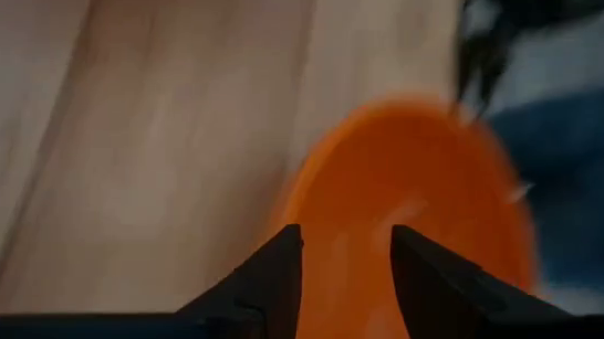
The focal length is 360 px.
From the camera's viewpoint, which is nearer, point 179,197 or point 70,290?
point 70,290

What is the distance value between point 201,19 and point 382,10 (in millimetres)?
182

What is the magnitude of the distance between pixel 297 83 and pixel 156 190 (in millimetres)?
126

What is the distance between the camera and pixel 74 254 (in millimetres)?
176

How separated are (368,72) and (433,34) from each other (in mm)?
120

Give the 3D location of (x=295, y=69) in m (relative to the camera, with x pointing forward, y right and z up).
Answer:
(0.268, -0.004, 0.074)

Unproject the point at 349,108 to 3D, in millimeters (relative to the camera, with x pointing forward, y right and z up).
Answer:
(293, 39, 49)

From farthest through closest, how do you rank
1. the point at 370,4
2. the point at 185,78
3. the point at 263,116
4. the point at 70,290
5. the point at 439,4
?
1. the point at 439,4
2. the point at 370,4
3. the point at 263,116
4. the point at 185,78
5. the point at 70,290

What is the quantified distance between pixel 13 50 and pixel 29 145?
0.149 feet

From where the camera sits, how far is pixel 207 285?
20.9 cm

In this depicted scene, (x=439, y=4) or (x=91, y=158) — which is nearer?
(x=91, y=158)

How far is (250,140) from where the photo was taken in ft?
0.783

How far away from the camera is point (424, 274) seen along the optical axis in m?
0.077

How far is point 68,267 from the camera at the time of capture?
0.174 metres

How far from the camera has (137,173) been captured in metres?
0.197

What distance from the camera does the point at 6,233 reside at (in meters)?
0.163

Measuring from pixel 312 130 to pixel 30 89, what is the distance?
166mm

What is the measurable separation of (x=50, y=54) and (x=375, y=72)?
23.6 centimetres

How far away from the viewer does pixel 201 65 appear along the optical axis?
227mm

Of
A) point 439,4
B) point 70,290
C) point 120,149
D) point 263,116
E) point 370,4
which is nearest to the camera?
point 70,290

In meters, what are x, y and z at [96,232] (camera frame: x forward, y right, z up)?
(0.182, -0.103, -0.032)

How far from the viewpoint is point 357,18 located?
1.034 feet
